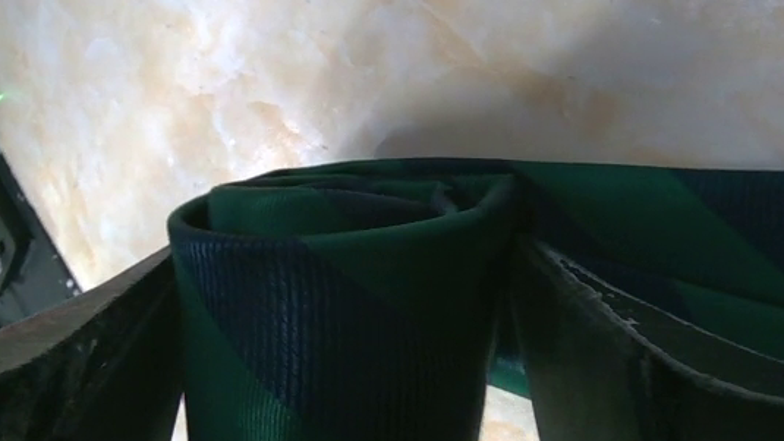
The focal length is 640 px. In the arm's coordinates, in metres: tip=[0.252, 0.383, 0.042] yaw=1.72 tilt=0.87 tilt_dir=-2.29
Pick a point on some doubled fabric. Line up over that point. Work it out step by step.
Doubled fabric: at (345, 260)
Going straight down, the gripper lands at: (421, 218)
Gap right in the picture ~ 0.029 m, after correcting for the viewing angle (in raw pixels, the point is left of the landing spot)
Gap up in the picture ~ 0.018 m, after correcting for the viewing angle (in raw pixels, the point is below the landing spot)
Picture right, in the arm's axes = (cos(yaw), sin(yaw)) = (cos(1.72), sin(1.72)) = (-0.149, 0.989)
Picture up, in the arm's axes = (-sin(yaw), cos(yaw)) = (-0.989, -0.149)
Move = gap right * picture right + gap up * picture up = 0.029 * (-0.149, 0.989) + 0.018 * (-0.989, -0.149) = (-0.022, 0.026) m
Target = tip + move = (0.252, 0.383) + (-0.022, 0.026) = (0.230, 0.409) m
Distance to move = sqrt((-0.022)**2 + 0.026**2) = 0.034 m
Lined up already (within 0.02 m)? 0.034 >= 0.02, so no
